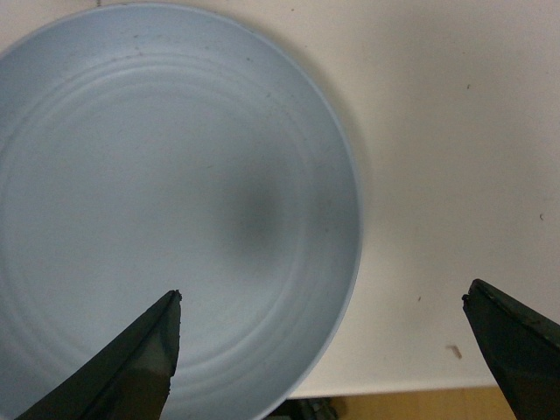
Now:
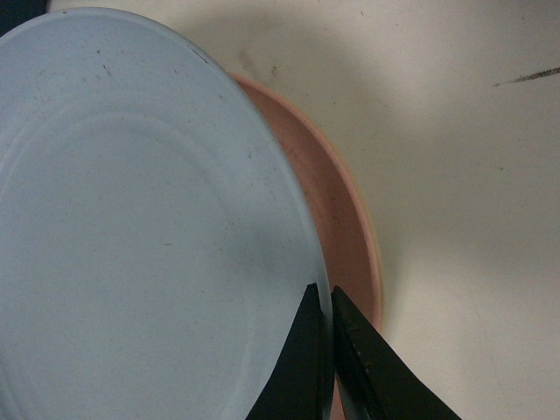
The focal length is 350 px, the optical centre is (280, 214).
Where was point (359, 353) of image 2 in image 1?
on the gripper
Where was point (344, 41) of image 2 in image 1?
out of view
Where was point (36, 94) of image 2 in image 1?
out of view
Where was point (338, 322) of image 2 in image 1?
on the gripper
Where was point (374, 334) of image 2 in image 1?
on the gripper
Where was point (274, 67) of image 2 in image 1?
out of view
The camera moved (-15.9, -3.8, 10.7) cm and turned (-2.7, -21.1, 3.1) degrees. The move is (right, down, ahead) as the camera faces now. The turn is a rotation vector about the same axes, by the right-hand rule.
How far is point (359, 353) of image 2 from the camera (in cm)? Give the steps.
Match in image 1: it moves with the camera, so can't triangulate
Depth ≈ 7.4 cm
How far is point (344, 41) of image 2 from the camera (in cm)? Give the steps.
Match in image 1: out of view, so can't triangulate
Depth ≈ 18.0 cm
